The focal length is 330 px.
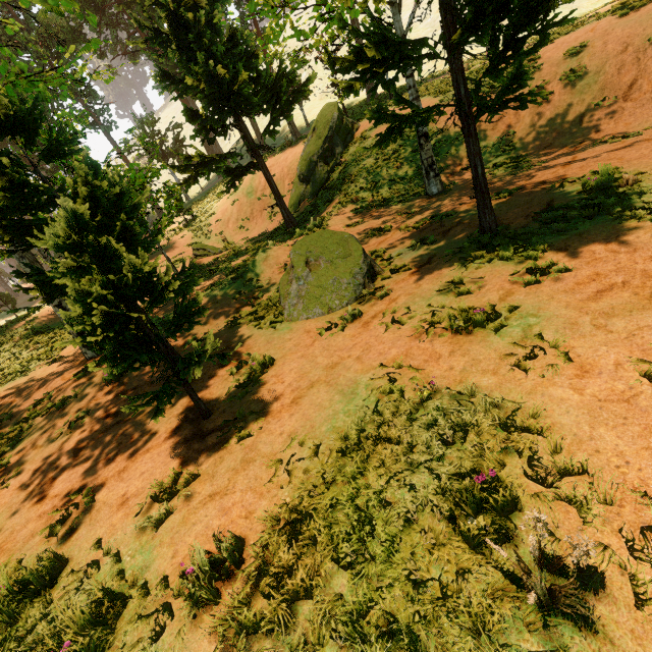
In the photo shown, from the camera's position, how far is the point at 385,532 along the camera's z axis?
281 cm

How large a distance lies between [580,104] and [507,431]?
15.4m

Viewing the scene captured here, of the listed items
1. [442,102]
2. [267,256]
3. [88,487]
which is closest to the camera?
[88,487]

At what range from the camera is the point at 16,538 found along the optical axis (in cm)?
487

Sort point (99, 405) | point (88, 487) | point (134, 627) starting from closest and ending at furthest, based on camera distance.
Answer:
point (134, 627) < point (88, 487) < point (99, 405)

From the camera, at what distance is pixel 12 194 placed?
5.49 metres

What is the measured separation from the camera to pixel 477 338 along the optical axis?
15.4 feet

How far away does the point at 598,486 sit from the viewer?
8.41 ft

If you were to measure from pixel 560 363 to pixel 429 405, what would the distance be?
1561 millimetres

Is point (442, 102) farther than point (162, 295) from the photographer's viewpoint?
Yes

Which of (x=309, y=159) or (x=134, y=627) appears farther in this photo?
(x=309, y=159)

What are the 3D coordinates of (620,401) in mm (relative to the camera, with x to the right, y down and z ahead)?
(2792, 718, 3086)

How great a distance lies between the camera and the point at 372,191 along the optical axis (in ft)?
49.9

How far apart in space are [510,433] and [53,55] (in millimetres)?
49641

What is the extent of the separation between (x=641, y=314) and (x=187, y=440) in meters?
6.47

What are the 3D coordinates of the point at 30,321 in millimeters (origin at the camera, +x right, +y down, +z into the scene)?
(-18128, -281, 19969)

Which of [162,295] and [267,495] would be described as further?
[162,295]

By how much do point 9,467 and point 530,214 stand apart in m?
13.1

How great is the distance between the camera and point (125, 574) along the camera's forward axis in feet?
11.7

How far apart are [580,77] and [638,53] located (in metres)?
1.63

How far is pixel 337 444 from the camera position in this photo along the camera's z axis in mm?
3992

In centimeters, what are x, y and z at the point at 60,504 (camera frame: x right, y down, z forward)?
(-420, 283, 516)

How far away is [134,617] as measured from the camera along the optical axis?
3.08 m
